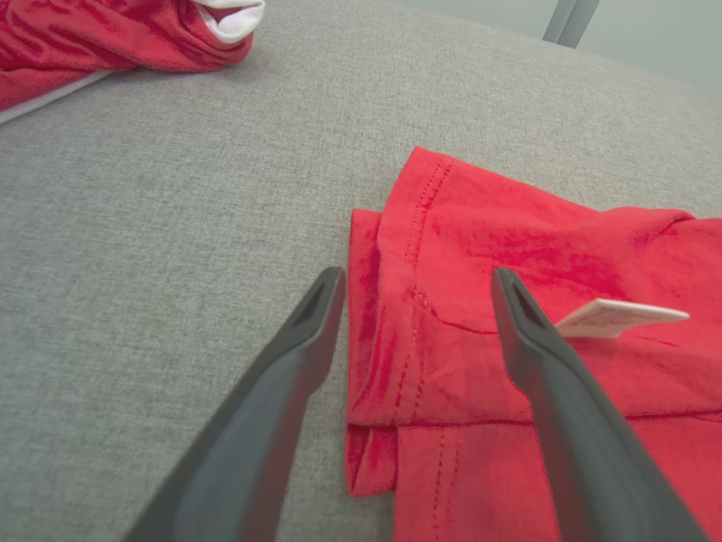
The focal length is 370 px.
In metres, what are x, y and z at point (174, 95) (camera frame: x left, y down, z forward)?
(0.094, -0.089, 0.193)

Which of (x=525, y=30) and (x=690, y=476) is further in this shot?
(x=525, y=30)

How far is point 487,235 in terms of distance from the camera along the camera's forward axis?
0.145 metres

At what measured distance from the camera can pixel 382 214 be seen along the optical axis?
14.3cm

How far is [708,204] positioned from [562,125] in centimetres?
9.9

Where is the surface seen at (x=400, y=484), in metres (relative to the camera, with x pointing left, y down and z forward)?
(-0.010, 0.056, 0.097)

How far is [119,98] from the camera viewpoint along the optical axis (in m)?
0.188

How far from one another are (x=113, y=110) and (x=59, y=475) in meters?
0.156

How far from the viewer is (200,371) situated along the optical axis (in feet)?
0.405

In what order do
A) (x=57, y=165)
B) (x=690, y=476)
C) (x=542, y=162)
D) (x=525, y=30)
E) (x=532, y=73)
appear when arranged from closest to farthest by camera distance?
(x=690, y=476), (x=57, y=165), (x=542, y=162), (x=532, y=73), (x=525, y=30)

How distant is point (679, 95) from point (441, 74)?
0.250 metres

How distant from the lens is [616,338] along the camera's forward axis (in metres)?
0.119

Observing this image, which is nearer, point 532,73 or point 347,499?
point 347,499

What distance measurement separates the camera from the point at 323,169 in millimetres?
172

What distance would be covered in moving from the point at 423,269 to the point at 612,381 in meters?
0.075

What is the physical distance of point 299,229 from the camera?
153mm

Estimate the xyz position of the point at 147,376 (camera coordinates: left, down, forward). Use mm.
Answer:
(66, 33, 122)

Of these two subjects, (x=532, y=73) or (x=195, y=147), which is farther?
(x=532, y=73)

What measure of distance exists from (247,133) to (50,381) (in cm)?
12.4

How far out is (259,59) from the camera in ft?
0.730

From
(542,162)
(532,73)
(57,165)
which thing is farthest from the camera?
(532,73)

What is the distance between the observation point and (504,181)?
0.162 meters

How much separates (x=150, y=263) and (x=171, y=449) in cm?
6.4
